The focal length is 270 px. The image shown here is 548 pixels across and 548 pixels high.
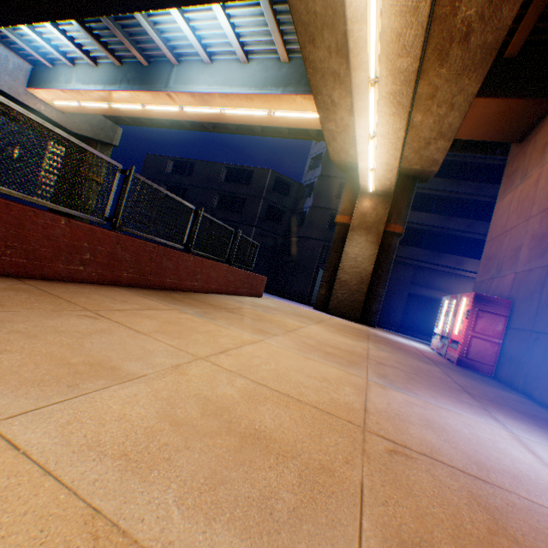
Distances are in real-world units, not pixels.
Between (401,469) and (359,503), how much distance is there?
1.73ft

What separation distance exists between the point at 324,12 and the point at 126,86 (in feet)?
37.1

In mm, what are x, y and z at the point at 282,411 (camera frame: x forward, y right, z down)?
(1937, 57, 971)

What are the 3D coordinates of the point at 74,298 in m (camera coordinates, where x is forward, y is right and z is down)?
(3.38, -2.46, 0.30)

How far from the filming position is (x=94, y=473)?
3.37 feet

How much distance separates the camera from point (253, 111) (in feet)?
38.8

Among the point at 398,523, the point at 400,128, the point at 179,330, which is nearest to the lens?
the point at 398,523

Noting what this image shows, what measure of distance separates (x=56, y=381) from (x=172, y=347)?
3.64ft

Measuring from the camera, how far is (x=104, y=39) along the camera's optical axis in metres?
12.2

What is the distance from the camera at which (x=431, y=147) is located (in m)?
9.56

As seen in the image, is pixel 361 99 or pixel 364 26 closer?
pixel 364 26

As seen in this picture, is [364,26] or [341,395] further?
[364,26]

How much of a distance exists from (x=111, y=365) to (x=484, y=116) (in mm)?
11748

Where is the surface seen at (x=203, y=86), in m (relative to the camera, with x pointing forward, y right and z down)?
(11.55, -2.98, -7.92)

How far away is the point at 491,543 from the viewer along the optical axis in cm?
123

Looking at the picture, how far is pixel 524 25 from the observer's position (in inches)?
276

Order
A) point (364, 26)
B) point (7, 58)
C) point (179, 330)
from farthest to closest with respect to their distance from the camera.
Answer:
point (7, 58)
point (364, 26)
point (179, 330)

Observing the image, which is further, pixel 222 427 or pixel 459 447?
pixel 459 447

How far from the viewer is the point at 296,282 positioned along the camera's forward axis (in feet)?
83.5

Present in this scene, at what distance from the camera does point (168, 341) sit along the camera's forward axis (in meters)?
2.76

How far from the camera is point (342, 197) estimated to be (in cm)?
1394

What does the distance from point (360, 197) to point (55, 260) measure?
12.3 meters

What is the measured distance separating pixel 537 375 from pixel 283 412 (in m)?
6.20
